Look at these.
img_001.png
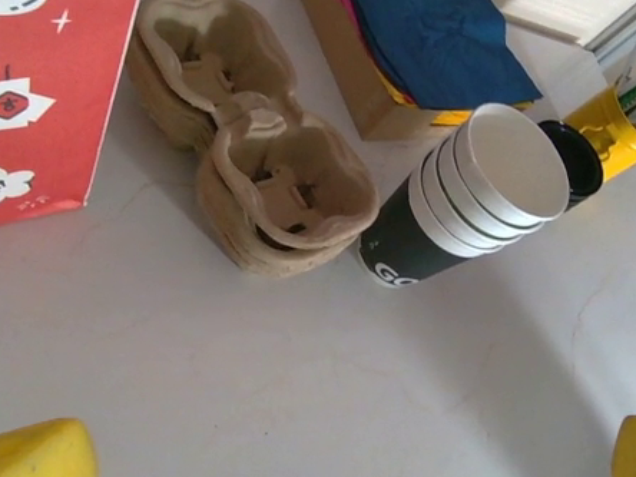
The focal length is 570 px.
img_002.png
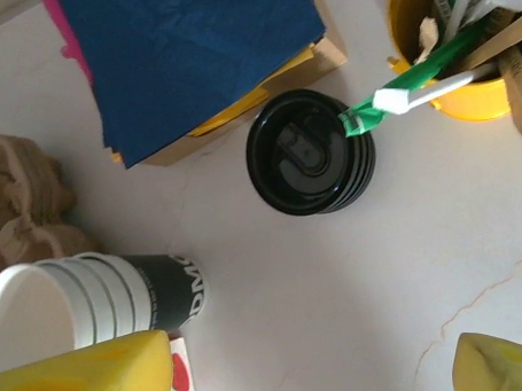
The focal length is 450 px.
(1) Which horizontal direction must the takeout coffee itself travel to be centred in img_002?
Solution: right
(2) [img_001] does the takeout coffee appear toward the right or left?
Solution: right
